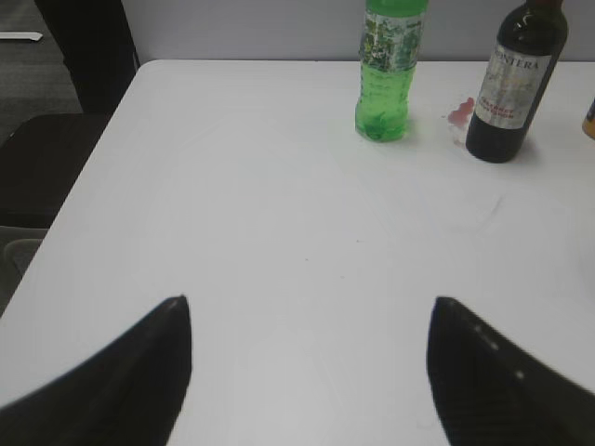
Moving straight along its axis, the tool tip reaches the level of the light green plastic bottle seen at [390, 70] after 37.4 centimeters.
The approach depth from the fingertips to the red wine seen at [515, 83] is about 33.9 centimeters.
Relative to the end effector, the red wine seen at [515, 83] falls on the right.
